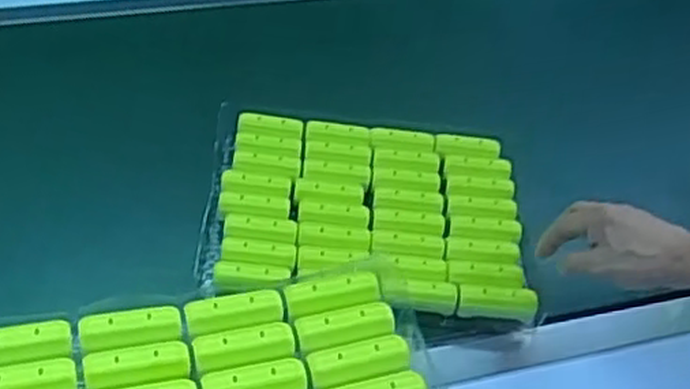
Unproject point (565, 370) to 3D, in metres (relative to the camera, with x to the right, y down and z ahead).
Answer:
(0.215, 0.173, 0.835)

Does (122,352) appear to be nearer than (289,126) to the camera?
Yes

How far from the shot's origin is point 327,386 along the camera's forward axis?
1.947ft

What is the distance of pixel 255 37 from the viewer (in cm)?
128.6

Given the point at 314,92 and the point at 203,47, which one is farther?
the point at 314,92

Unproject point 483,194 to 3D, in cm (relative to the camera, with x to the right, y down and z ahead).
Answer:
(15.3, 0.0, 93.3)

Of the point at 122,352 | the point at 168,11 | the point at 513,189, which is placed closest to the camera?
the point at 122,352

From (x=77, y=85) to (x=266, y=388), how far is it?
0.859 meters

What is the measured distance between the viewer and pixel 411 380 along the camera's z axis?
0.601 meters

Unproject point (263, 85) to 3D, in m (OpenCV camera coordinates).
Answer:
(-0.139, -0.188, 1.395)

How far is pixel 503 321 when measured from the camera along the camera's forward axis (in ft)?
2.774

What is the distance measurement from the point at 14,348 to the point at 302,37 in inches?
33.47

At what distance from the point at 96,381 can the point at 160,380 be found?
0.147 ft

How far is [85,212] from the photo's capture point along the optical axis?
1.551 meters

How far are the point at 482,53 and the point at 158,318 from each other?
3.189 feet

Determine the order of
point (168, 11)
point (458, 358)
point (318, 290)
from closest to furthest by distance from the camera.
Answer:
1. point (318, 290)
2. point (458, 358)
3. point (168, 11)

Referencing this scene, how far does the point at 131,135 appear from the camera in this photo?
143.5cm

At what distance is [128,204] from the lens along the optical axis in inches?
62.03

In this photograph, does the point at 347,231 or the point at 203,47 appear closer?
the point at 347,231

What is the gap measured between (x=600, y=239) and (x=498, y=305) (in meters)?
0.150

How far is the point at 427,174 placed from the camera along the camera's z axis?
37.45 inches

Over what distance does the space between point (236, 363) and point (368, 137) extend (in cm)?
43.7

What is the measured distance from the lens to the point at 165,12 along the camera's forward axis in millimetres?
1177
